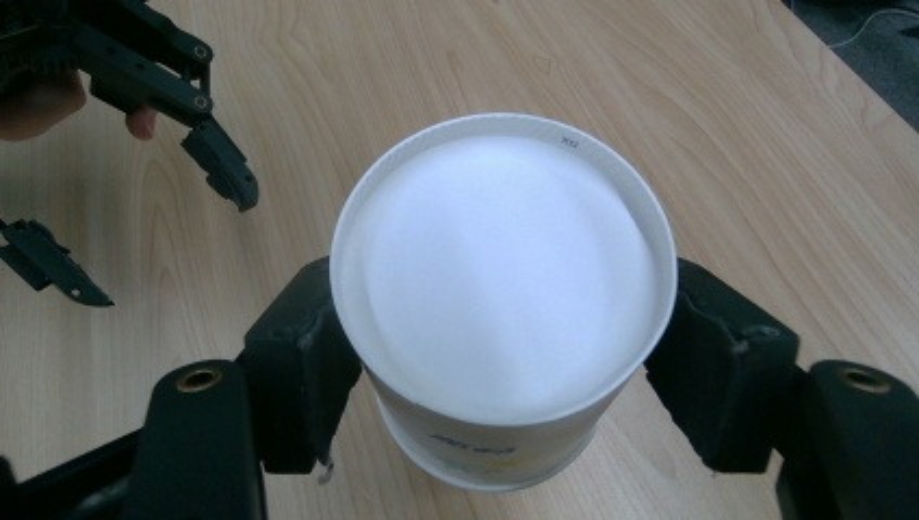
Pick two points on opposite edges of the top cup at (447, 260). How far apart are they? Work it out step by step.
Physical span ~ 5.4 cm
Edge pixels: (352, 194), (622, 382)
Span in the image = sqrt((622 - 352)**2 + (382 - 194)**2) = 329 px
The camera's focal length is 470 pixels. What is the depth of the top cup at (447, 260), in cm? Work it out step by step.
Depth = focal length * physical span / span in the image = 470 * 5.4 / 329 = 7.7 cm
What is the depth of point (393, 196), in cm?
8.6
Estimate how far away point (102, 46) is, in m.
0.178
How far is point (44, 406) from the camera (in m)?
0.255
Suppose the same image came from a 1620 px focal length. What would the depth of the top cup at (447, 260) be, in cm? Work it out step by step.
Depth = focal length * physical span / span in the image = 1620 * 5.4 / 329 = 26.6 cm
